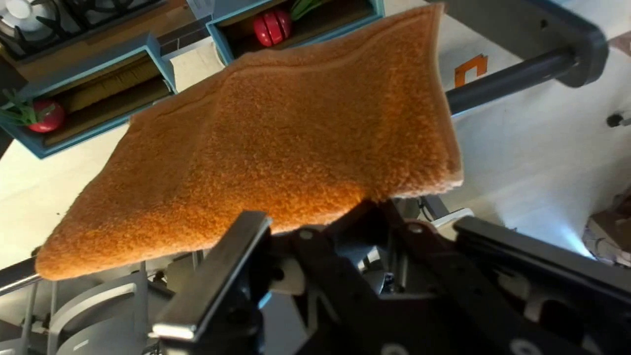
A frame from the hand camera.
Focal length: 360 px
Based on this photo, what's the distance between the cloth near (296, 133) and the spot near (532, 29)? 0.272 m.
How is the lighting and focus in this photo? The room is lit well enough to see, but the picture is a little soft and the gripper is in dark shadow.
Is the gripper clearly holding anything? Nothing that can be clearly seen
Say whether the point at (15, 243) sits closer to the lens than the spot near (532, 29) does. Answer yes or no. No.
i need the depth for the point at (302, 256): 0.109 m.
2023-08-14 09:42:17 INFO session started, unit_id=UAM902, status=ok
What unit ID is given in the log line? The unit ID in the log line is UAM902.
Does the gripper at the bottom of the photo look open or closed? Its jaws look spread open, though the middle of it is dark and hard to make out.
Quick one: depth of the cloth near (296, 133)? 0.178 m.
